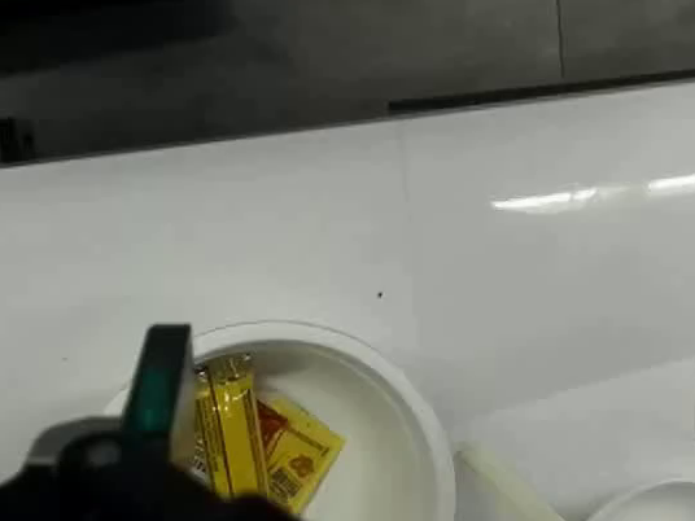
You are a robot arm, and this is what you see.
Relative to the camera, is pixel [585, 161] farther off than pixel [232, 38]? No
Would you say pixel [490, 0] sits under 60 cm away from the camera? No
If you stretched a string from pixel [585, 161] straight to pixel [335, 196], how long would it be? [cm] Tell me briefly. Just about 12.0 cm.
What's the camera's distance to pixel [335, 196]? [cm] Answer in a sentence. Pixel [335, 196] sits about 41.8 cm away.
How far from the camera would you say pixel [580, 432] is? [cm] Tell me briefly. Depth: 46.6 cm.
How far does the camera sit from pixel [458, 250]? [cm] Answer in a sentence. I'd say 43.7 cm.
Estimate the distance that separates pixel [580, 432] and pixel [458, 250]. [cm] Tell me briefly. About 10.9 cm.
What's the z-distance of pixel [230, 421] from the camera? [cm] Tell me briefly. Around 39.1 cm.
